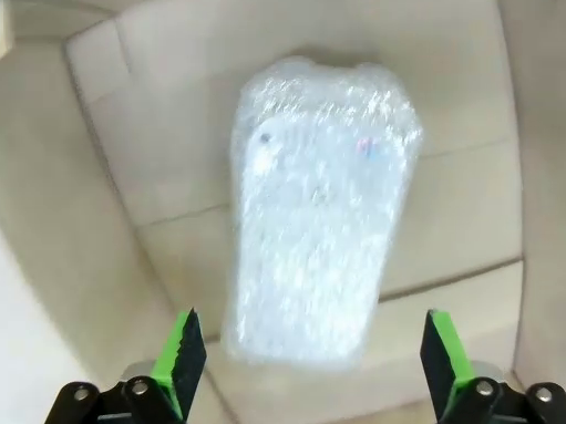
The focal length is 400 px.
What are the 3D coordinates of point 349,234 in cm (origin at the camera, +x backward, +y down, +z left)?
(-18.2, 1.0, -3.0)

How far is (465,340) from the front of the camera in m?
0.28

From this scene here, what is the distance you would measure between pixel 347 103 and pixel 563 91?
11.2cm

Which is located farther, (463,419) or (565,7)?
(565,7)

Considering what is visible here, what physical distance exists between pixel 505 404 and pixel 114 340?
6.92 inches

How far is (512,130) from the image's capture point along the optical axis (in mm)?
216

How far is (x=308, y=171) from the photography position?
170mm

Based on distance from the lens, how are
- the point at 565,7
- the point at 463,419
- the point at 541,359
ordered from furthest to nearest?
the point at 541,359
the point at 565,7
the point at 463,419

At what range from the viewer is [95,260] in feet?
0.62

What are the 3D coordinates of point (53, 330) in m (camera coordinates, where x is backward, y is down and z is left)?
(-0.143, 0.049, 0.095)

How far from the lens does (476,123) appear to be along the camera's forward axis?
0.705 ft

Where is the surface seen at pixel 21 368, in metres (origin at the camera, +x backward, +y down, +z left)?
(-0.148, 0.072, 0.120)

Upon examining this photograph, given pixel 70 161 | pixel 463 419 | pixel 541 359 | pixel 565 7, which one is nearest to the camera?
pixel 463 419

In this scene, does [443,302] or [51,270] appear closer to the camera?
[51,270]

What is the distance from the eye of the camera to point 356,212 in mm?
178

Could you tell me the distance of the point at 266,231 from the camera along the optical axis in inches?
7.13

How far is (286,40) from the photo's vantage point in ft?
0.64

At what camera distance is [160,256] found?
9.76 inches

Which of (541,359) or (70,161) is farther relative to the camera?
(541,359)

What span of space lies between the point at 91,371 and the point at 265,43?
0.18 meters

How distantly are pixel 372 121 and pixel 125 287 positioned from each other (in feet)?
0.52

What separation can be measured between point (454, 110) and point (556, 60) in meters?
0.07

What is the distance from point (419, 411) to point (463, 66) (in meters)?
0.27
